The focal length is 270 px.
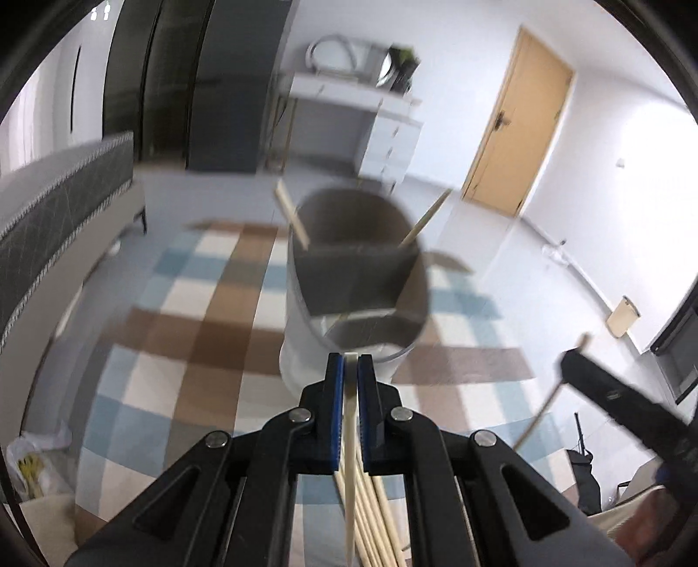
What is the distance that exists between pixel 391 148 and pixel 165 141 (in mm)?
1590

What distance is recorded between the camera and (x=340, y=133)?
1.898 m

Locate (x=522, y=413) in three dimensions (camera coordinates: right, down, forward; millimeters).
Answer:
(241, 161, 290)

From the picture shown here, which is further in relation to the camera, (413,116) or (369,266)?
(413,116)

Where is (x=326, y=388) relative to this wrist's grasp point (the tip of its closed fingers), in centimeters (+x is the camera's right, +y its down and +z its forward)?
(-0.7, -0.2, -3.8)

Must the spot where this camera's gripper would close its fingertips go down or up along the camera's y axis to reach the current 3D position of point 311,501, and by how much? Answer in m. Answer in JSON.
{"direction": "down", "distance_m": 0.138}

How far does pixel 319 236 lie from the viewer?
20.6 cm

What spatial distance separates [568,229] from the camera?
203.4 cm

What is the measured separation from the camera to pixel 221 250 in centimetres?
39.0

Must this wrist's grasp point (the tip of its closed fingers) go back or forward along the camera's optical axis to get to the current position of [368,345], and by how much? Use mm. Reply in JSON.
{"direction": "forward", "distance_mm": 71}

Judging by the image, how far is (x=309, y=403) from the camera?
0.295 feet

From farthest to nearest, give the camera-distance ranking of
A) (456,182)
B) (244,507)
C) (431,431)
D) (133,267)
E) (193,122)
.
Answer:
(456,182), (193,122), (133,267), (431,431), (244,507)

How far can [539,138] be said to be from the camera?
196.8 centimetres

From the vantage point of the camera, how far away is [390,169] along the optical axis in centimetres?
174.5

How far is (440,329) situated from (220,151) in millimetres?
1687

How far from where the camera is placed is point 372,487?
0.197 metres

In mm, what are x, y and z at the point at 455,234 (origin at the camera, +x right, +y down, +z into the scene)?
(693, -404, 1612)

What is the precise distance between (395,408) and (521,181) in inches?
128.71

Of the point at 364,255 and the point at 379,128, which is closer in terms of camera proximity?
the point at 364,255

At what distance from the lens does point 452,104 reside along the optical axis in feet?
5.794

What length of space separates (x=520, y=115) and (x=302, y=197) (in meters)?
2.363

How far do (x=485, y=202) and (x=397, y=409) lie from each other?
305.2 cm

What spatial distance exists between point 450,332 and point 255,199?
1.278 metres

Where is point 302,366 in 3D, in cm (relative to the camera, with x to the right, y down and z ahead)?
(-3.6, 5.4, 20.4)

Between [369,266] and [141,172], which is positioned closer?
[369,266]

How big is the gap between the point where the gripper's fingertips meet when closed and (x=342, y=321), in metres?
0.060

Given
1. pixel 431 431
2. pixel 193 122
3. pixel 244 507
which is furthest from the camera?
pixel 193 122
